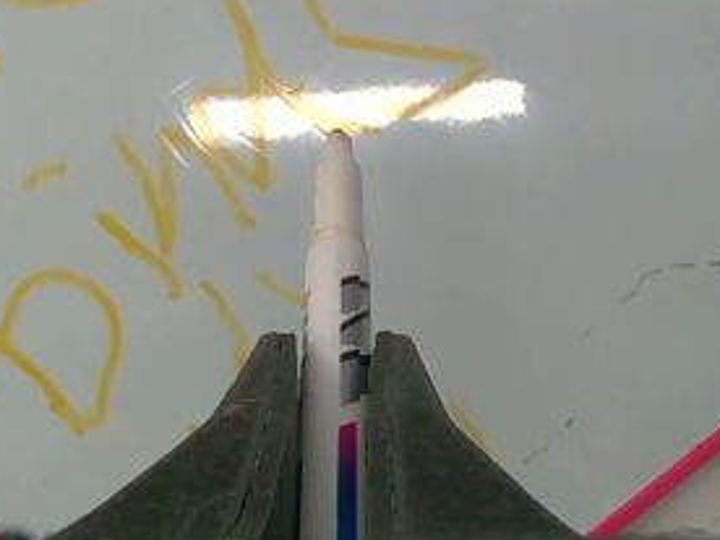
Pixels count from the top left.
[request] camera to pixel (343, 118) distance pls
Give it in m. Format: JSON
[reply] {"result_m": 0.300}
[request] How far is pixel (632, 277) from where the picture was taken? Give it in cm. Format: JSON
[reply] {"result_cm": 30.2}
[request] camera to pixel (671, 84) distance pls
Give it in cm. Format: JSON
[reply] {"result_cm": 29.5}
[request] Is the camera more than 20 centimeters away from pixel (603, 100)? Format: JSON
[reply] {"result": true}
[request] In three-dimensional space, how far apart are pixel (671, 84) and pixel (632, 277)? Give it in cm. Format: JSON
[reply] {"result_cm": 5.8}
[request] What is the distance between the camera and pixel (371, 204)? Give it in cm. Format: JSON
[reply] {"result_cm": 30.2}
